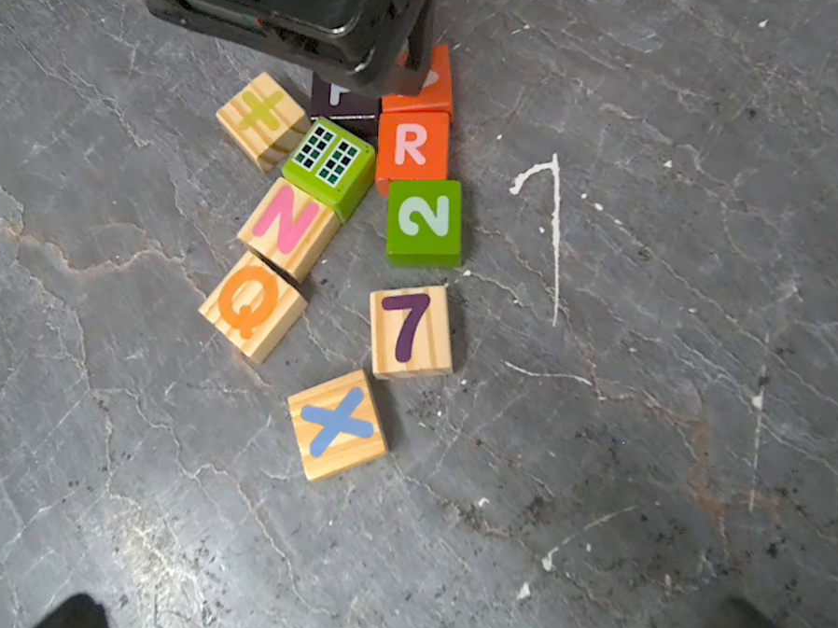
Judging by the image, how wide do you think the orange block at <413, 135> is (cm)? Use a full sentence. In reality, the orange block at <413, 135> is 2.9 cm wide.
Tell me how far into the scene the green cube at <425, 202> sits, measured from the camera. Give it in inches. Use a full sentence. In this image, the depth of the green cube at <425, 202> is roughly 9.8 in.
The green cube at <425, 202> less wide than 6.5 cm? Yes
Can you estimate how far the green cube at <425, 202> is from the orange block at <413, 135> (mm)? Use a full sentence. In the real scene, the orange block at <413, 135> and the green cube at <425, 202> are separated by 29 mm, point to point.
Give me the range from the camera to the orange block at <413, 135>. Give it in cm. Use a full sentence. The distance from the camera to the orange block at <413, 135> is 25.9 cm.
